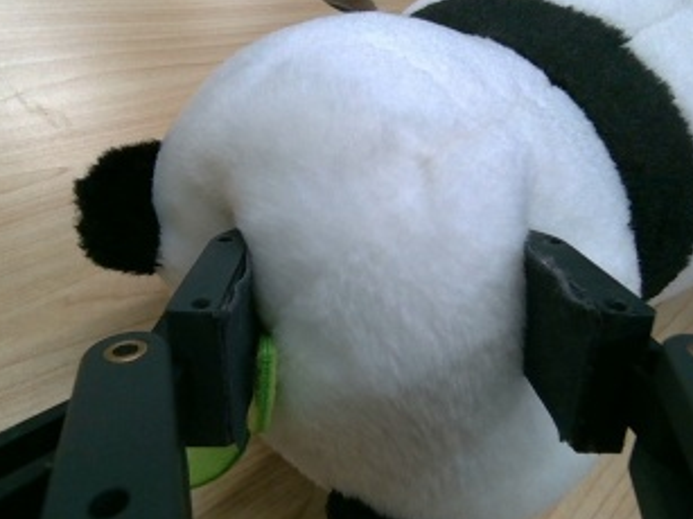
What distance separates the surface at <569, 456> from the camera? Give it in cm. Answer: 9.1 cm.
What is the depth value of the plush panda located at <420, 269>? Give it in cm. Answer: Somewhere near 8.0 cm.
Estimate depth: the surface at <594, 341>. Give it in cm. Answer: It's roughly 6.7 cm from the lens.
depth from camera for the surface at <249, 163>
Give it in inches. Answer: Its depth is about 3.6 in.
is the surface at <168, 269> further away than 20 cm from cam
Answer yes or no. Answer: no
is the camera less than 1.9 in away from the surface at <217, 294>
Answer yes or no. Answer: no
